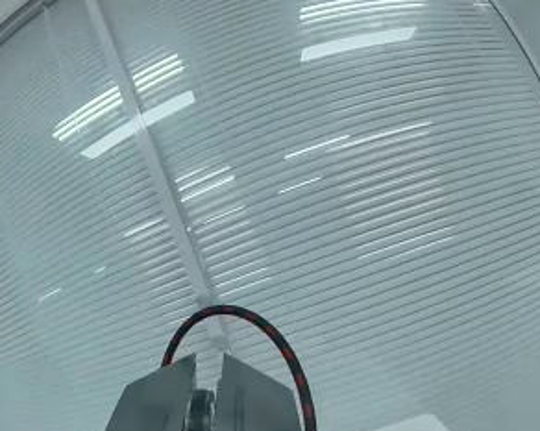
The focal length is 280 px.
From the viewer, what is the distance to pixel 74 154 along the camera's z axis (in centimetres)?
67.0

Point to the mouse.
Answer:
(198, 418)

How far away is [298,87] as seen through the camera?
696 mm

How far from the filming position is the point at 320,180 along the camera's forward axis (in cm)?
66.4

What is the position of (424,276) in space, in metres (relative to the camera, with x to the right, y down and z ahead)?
(0.365, 0.121, 0.639)

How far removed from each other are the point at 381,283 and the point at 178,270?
1.555 ft

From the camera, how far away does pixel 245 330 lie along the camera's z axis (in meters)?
0.597

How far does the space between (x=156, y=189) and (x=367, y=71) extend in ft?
1.916

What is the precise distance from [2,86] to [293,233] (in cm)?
108.9

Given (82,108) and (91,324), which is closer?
(91,324)

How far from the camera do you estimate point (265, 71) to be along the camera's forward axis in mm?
703

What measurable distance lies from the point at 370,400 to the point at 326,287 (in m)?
0.309

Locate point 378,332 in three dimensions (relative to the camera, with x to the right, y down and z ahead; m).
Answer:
(0.264, 0.253, 0.618)

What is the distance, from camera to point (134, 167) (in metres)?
0.664

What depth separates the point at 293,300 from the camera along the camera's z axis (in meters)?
0.623

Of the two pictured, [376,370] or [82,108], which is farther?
[82,108]

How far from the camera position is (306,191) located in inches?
25.98
